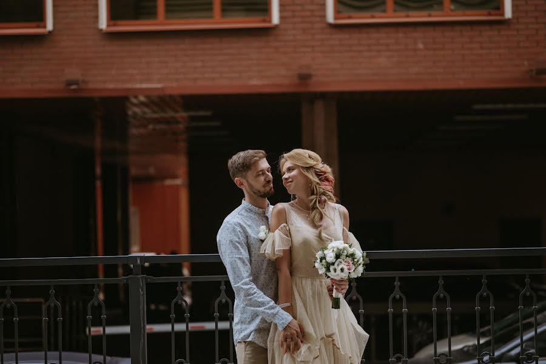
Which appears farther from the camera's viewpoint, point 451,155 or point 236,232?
point 451,155

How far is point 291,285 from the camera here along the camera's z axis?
24.2 feet

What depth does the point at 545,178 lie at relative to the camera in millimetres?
37887

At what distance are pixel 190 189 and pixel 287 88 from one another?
18.1m

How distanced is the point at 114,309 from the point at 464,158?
11427mm

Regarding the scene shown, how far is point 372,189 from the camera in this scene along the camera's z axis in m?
38.4

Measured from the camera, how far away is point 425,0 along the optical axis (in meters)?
20.6

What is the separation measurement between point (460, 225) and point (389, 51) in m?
18.7

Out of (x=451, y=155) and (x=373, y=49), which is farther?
(x=451, y=155)

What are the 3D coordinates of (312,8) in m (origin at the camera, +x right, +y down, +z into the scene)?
(0.62, -2.75, 20.30)

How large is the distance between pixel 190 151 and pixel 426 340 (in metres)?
19.7

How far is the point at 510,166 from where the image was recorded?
38.1 meters

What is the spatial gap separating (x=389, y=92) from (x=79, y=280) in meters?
11.2

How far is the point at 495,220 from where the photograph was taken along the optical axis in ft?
126

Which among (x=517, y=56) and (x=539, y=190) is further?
(x=539, y=190)

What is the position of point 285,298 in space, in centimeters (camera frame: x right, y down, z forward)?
(7, 66, 721)

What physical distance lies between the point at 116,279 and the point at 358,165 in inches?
1116

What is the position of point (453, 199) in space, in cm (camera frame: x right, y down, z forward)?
(539, 52, 3816)

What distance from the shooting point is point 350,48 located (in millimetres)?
20346

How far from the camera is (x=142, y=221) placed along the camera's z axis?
61083mm

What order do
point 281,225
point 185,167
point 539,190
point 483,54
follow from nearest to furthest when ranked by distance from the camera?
point 281,225
point 483,54
point 539,190
point 185,167

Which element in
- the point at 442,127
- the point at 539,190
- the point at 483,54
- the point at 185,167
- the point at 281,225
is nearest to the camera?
the point at 281,225

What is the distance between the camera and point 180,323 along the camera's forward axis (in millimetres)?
25761
